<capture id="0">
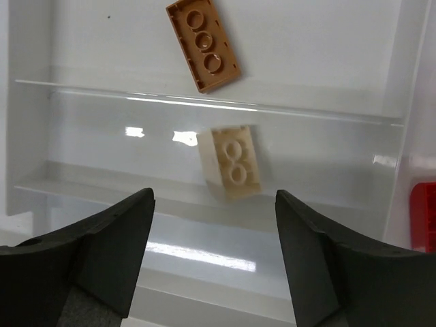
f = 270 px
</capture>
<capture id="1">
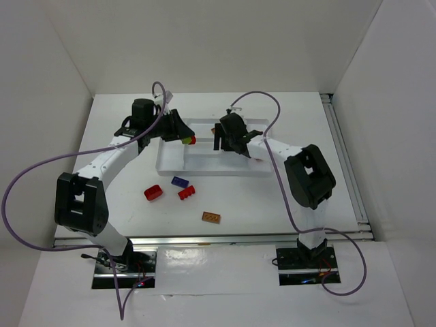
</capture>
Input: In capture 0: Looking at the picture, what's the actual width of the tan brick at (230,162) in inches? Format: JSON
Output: {"result_in": 1.5}
